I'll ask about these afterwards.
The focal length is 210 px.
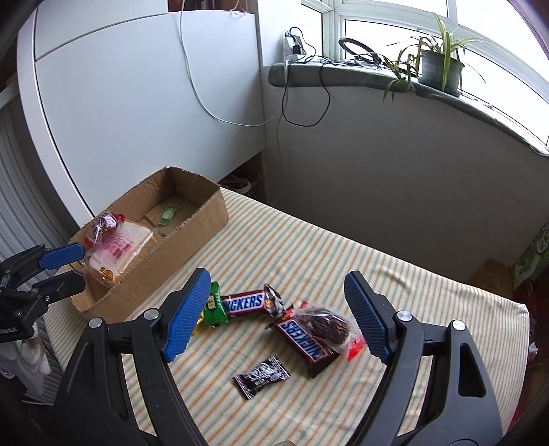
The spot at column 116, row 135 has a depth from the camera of 31.8 centimeters.
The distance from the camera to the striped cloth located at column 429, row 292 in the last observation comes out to 20.6 centimeters.
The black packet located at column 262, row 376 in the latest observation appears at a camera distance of 15.8 centimeters.
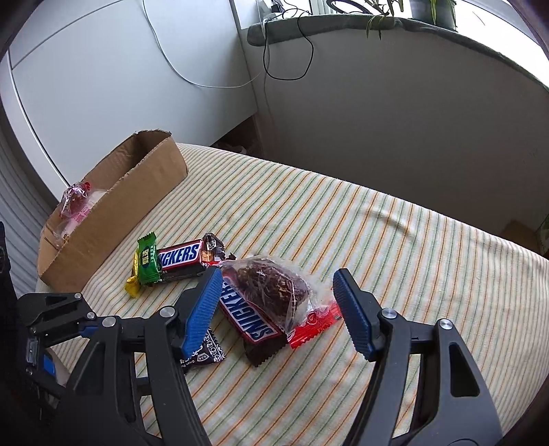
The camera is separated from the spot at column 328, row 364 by 10.8 centimeters.
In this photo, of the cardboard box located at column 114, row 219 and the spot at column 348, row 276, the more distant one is the cardboard box located at column 114, row 219.
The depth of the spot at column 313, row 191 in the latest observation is 20.6 centimeters.
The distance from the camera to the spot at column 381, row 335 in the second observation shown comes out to 6.6 centimeters.
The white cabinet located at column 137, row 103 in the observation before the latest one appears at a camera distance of 32.6 centimeters.
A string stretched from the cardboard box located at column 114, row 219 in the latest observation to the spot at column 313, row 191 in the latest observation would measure 22.4 centimeters.
